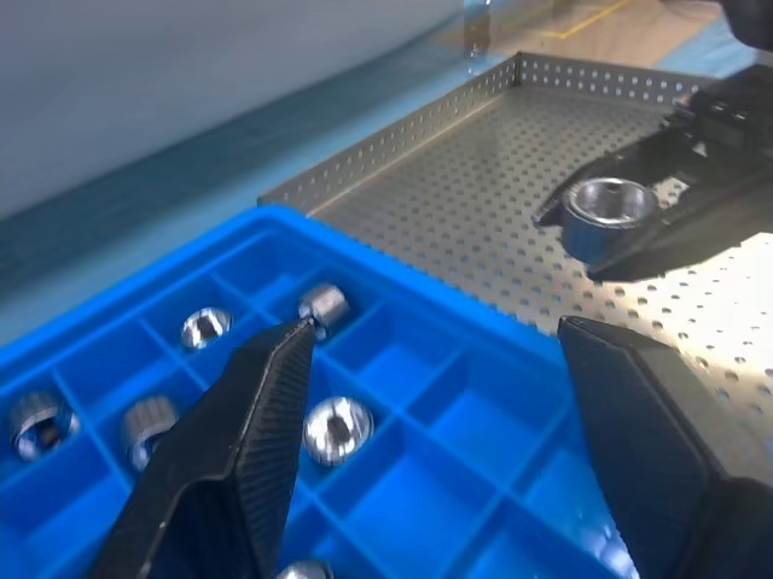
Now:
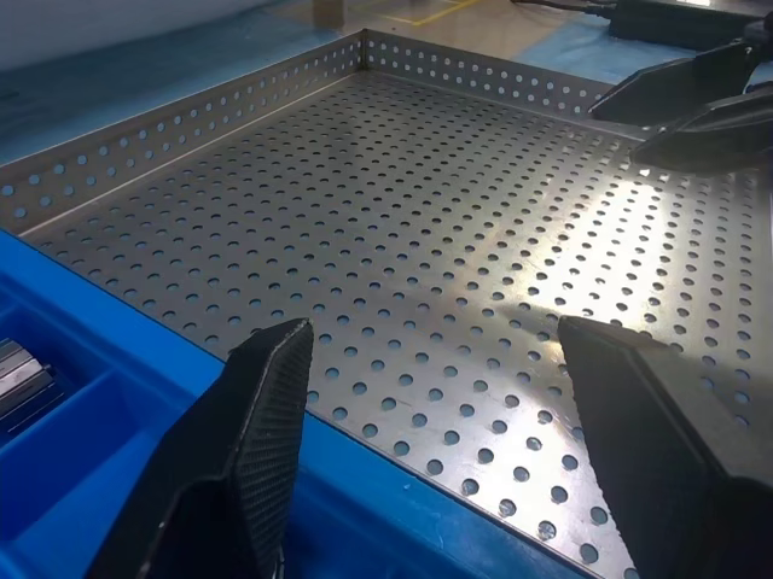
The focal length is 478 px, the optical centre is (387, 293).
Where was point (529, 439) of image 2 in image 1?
hidden
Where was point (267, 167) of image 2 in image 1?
[446, 173]
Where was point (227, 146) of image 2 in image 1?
[414, 158]
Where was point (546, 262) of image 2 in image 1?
hidden
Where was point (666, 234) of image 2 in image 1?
out of view
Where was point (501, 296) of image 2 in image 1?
hidden
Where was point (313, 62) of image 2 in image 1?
[477, 85]
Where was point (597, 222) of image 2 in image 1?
hidden
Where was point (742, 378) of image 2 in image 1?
out of view
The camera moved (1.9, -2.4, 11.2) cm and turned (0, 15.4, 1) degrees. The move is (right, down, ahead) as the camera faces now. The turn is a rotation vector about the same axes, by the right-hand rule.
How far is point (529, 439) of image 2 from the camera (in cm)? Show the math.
Match in image 1: hidden, so can't triangulate
Depth by eye ≈ 19.4 cm
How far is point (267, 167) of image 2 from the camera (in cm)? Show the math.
Match in image 1: (446, 173)
Lens distortion: small
Corrected for the turn = (446, 173) rotated by (0, -15.4, -1) degrees = (315, 173)
Shift in x = 315 - 267 = 48 px
Pixels from centre = 315 - 387 = -72 px
Depth = (focal length * move right - pixels from centre * move ahead) / shift = (478 * 1.9 - (-72) * 11.2) / 48 = (908.2 - (-806.4)) / 48 = 1714.6 / 48 = 35.7 cm
